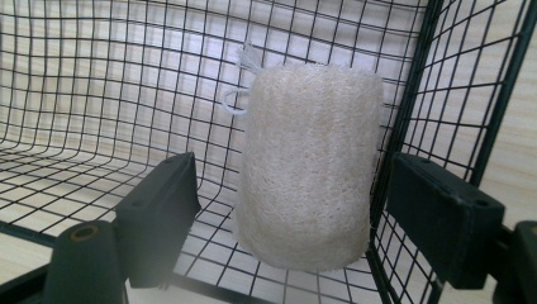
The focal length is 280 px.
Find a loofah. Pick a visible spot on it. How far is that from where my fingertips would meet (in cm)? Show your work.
Where the fingertips would meet: pixel (289, 167), depth ≈ 11.2 cm
Loofah: pixel (310, 165), depth ≈ 10.2 cm
Forward = object depth - fingertip depth = 10.2 - 11.2 = -1.0 cm
Right of the fingertips ≈ 0.7 cm
Down from the fingertips ≈ -0.1 cm
Distance = sqrt(forward^2 + right^2 + down^2) = sqrt((-1.0)^2 + 0.7^2 + (-0.1)^2) = 1.2 cm
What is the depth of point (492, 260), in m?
0.06
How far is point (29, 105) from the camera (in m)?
0.20
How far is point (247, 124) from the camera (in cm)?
11.7
